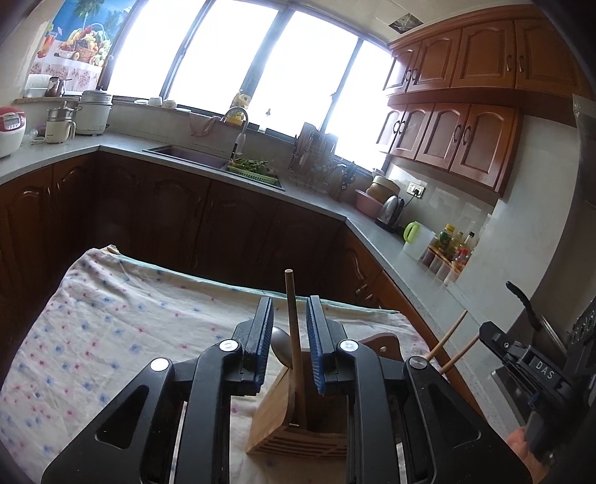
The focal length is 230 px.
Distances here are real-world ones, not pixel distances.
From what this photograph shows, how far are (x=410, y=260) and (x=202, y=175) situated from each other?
1.038 metres

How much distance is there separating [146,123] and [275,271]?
140.9cm

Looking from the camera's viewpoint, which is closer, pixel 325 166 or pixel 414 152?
pixel 414 152

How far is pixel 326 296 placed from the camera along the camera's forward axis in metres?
1.150

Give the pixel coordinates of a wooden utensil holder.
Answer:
(298, 421)

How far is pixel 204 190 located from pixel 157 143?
0.623 m

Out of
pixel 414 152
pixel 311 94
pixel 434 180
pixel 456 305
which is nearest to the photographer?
pixel 456 305

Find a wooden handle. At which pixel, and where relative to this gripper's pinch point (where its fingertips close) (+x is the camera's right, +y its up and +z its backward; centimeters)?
[294,328], offset (0.5, -1.4, 0.4)

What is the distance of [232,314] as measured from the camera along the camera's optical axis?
0.372 m

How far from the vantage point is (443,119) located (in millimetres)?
901

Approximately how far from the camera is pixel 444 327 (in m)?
0.489

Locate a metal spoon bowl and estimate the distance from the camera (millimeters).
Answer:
(281, 346), 150 millimeters

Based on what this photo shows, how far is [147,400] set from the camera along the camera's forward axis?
1.87 inches

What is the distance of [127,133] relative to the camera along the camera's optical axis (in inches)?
50.19

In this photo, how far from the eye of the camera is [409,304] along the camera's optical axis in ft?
2.043

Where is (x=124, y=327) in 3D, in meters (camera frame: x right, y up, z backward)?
(-0.231, -0.119, -0.254)

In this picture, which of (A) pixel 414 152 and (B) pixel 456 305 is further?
(A) pixel 414 152

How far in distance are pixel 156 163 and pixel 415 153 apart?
138.9 centimetres

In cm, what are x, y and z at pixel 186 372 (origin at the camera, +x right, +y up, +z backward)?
(-3.5, -4.5, -6.6)

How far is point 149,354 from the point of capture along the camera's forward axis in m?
0.240
